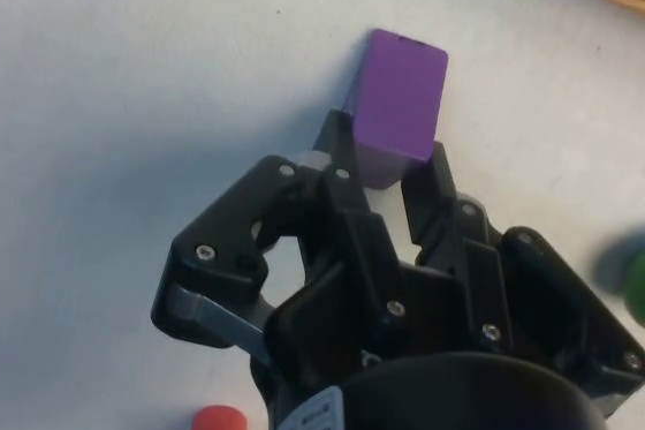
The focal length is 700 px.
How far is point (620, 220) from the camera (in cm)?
28.9
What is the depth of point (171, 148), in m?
0.265
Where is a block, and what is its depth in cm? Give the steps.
Position in the image: (393, 103)
Edge pixels: (345, 103), (437, 119)
Size in pixels = √((437 − 345)² + (119 − 103)²) = 93 px
Actual size ≈ 3.2 cm
Depth = focal length × actual size ÷ size in pixels = 700 × 3.2 ÷ 93 = 24.1 cm
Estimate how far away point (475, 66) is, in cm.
24.8
